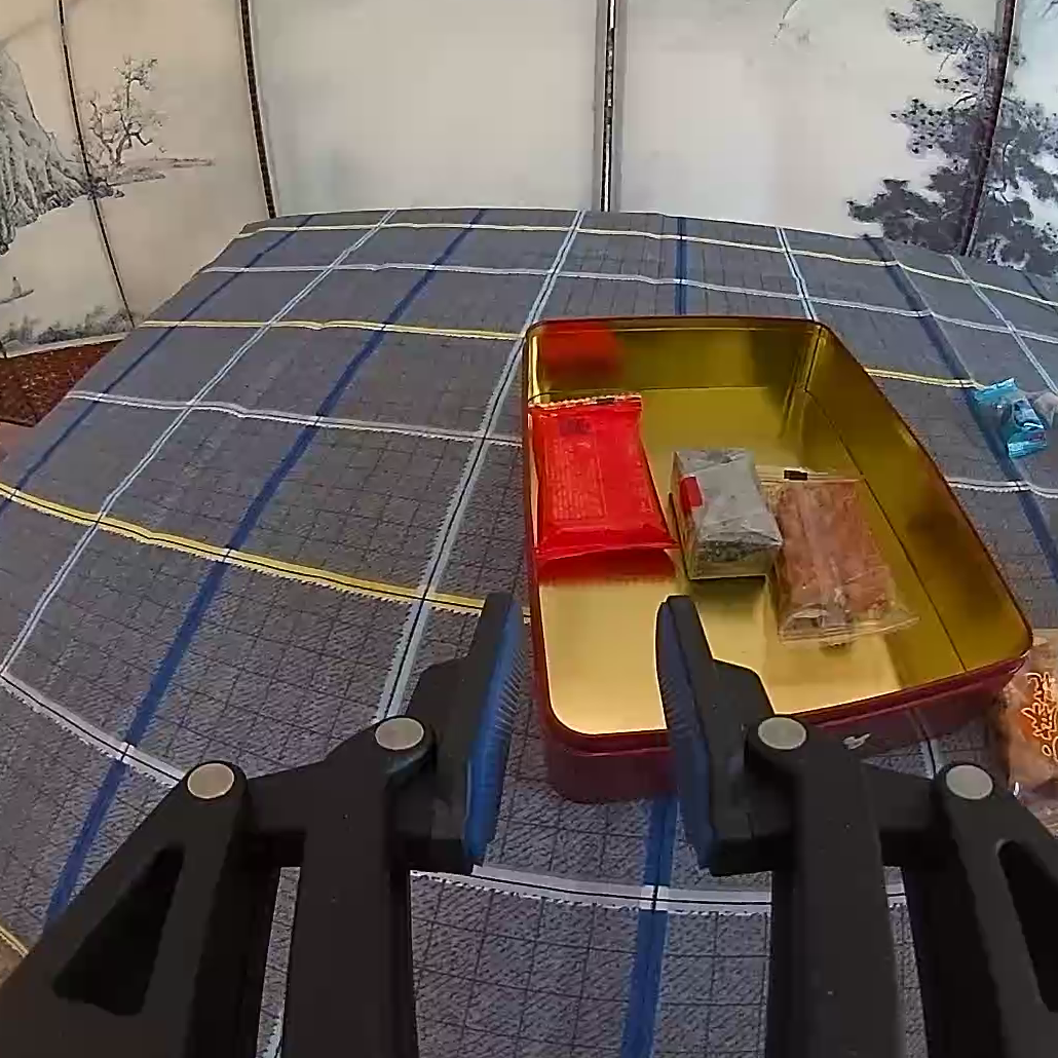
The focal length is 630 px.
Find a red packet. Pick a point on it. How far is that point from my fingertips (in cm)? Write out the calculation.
Where the fingertips would meet: at (589, 617), depth ≈ 13.1 cm
Red packet: at (596, 493), depth ≈ 28.8 cm
Forward = object depth − fingertip depth = 28.8 − 13.1 = 15.7 cm
Right of the fingertips ≈ 0.3 cm
Down from the fingertips ≈ -1.6 cm
Total distance = √(forward² + right² + down²) = √(15.7² + 0.3² + (-1.6)²) = 15.8 cm
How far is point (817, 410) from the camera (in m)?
0.353
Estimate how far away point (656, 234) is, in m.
0.588
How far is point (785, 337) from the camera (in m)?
0.355
